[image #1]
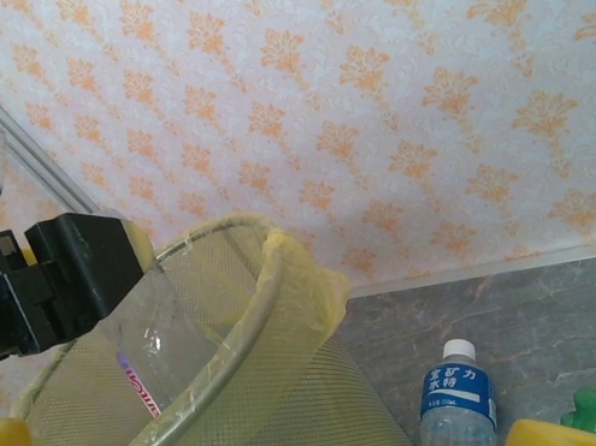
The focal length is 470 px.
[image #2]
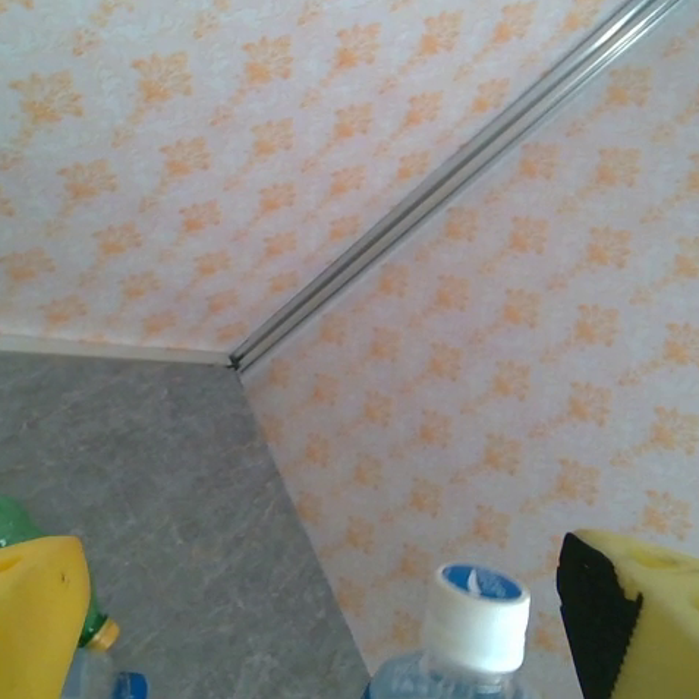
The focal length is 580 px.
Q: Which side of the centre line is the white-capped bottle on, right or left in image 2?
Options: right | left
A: right
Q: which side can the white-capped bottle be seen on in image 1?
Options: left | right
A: right
